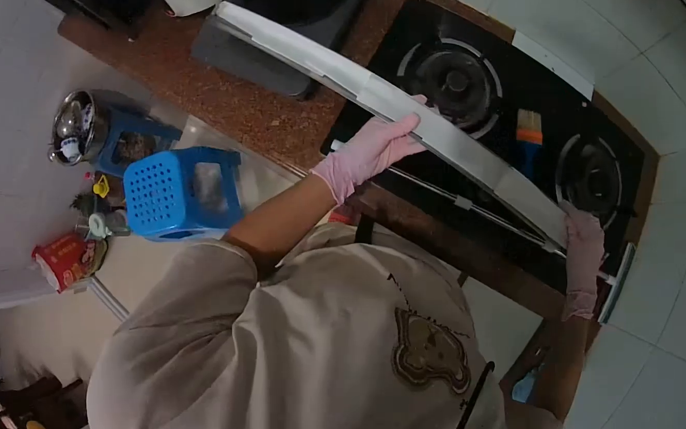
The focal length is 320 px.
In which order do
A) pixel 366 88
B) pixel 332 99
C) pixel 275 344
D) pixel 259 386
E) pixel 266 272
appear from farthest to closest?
1. pixel 332 99
2. pixel 366 88
3. pixel 266 272
4. pixel 275 344
5. pixel 259 386

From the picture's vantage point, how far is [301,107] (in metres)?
0.62

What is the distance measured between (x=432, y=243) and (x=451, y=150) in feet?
0.79

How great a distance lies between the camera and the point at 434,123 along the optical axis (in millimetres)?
475

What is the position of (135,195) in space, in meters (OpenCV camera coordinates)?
(-0.745, -0.052, 0.972)

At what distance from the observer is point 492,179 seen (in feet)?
1.52

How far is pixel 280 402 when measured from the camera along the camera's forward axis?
0.16 metres

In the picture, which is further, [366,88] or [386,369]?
[366,88]

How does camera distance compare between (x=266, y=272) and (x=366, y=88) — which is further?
(x=366, y=88)

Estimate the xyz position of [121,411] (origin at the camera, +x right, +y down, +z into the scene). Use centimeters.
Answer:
(-11.2, 11.2, 11.5)

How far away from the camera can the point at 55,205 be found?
1.11m

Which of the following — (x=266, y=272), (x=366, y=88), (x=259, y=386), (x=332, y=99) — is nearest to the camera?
(x=259, y=386)

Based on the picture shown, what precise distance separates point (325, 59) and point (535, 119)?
17.67 inches

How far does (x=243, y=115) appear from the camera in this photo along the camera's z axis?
631 mm

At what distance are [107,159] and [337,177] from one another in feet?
3.97

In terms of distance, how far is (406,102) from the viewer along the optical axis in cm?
47.7

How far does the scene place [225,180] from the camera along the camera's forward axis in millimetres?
1261

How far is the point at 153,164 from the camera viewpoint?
0.96m

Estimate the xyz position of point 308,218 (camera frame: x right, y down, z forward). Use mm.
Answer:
(-48, 5, 436)

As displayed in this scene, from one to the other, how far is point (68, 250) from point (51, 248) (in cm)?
10.5

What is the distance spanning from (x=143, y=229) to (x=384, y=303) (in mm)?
1061

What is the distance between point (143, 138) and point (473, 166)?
1.50 meters
